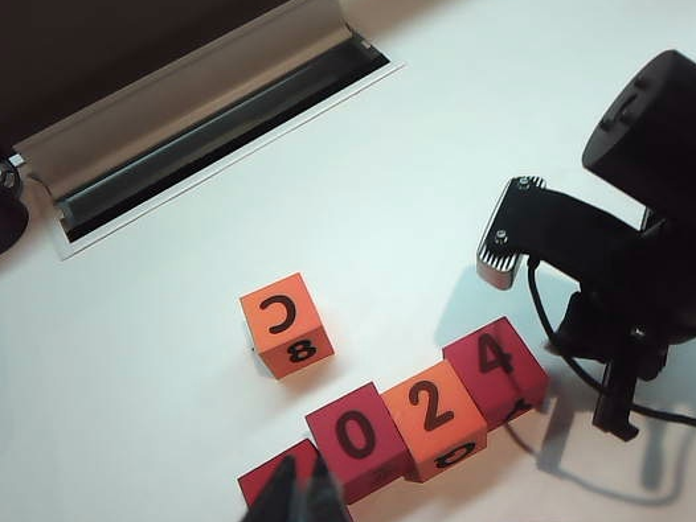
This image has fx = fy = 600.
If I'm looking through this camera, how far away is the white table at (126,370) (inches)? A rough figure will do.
Around 20 inches.
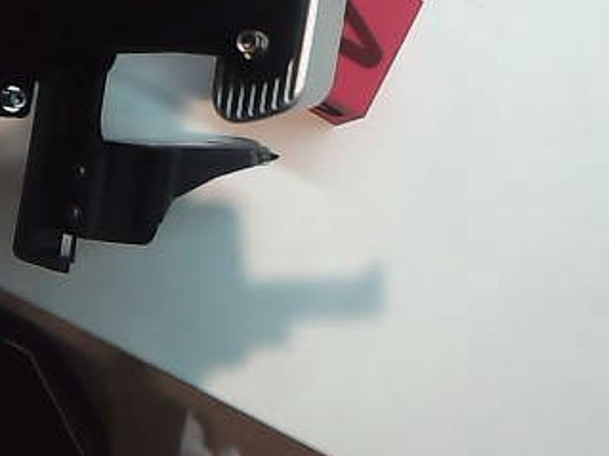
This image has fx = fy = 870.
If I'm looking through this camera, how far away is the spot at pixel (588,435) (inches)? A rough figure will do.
Around 16 inches.
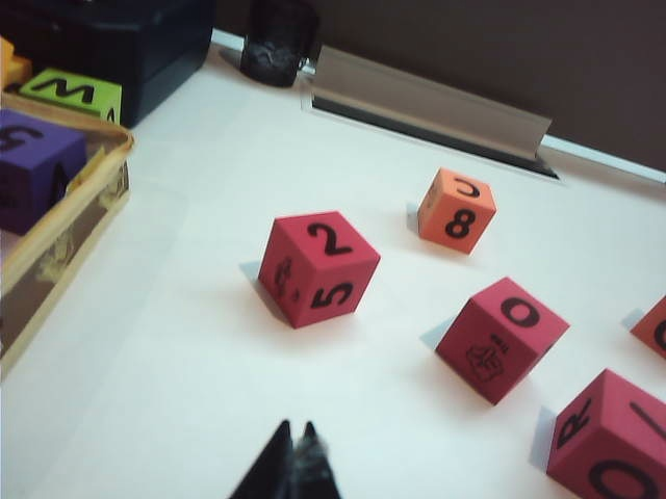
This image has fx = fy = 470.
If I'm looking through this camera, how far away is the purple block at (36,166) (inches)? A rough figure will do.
Around 10 inches.
